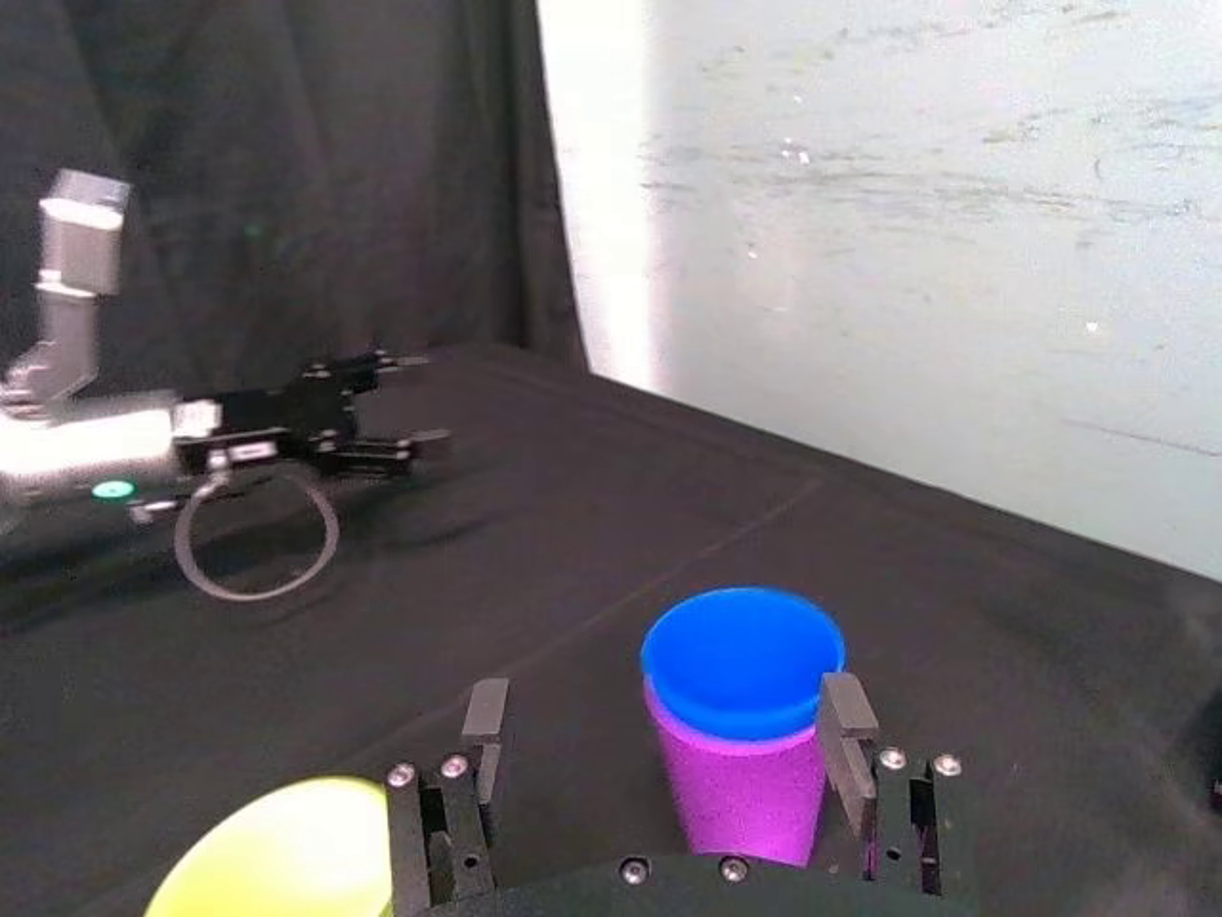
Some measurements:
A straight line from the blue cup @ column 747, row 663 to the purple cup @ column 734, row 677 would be 0.007 meters long.
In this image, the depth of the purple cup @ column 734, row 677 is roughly 0.276 meters.
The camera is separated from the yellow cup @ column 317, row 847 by 0.221 meters.
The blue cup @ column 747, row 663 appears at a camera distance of 0.274 meters.
